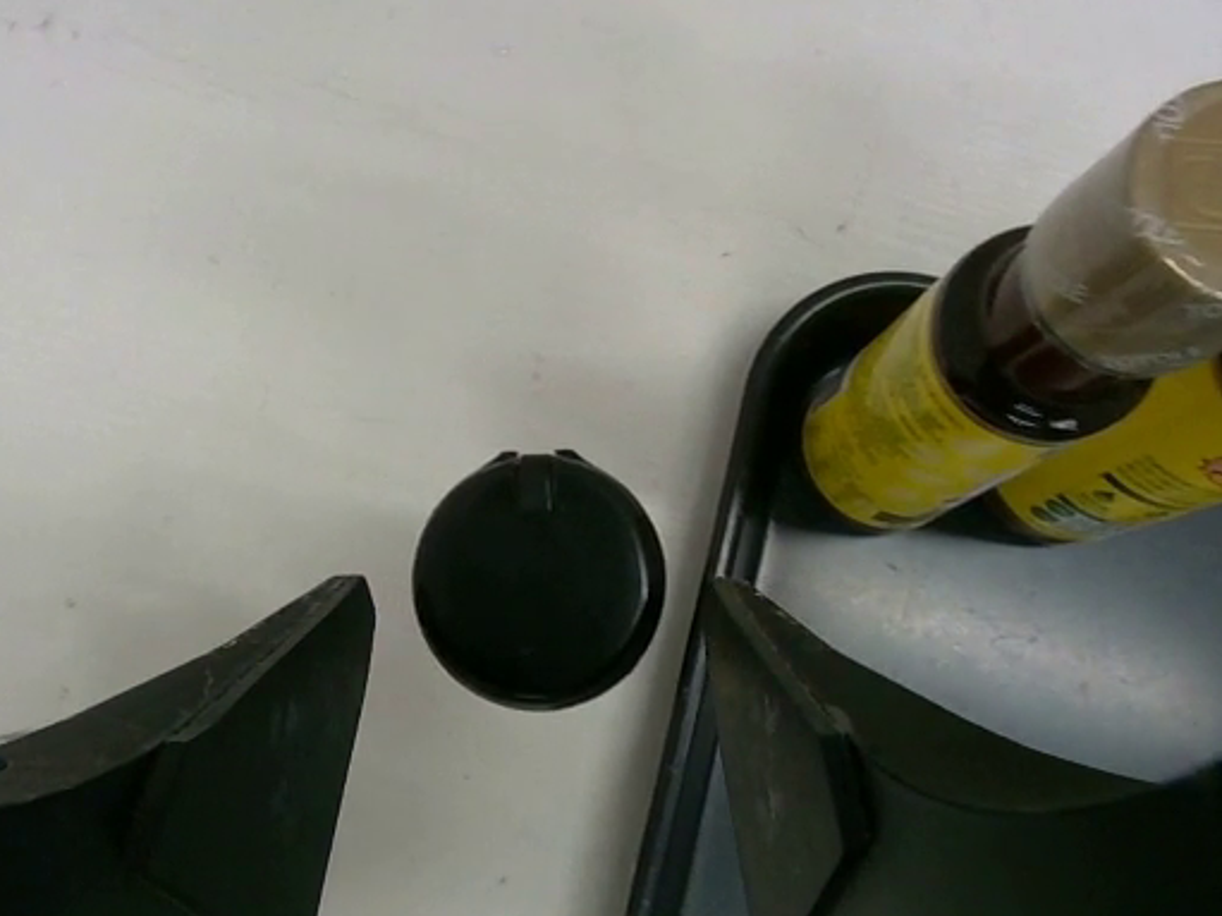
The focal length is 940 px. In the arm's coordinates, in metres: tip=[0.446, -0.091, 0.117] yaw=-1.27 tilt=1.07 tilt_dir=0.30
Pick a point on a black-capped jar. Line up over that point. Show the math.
Black-capped jar: at (536, 579)
Where the gripper would land: (534, 600)
Gap right in the image ~ 0.001 m
Gap up in the image ~ 0.003 m
Image right, in the arm's axes = (cos(yaw), sin(yaw)) = (cos(-1.27), sin(-1.27)) = (0.296, -0.955)
Image up, in the arm's axes = (-sin(yaw), cos(yaw)) = (0.955, 0.296)
Move = gap right * image right + gap up * image up = 0.001 * (0.296, -0.955) + 0.003 * (0.955, 0.296) = (0.003, 0.000) m
New position = tip + move = (0.446, -0.091) + (0.003, 0.000) = (0.449, -0.091) m
Length of the move = sqrt(0.003**2 + 0.000**2) = 0.003 m
Lined up already (within 0.02 m)? 0.003 < 0.02, so yes
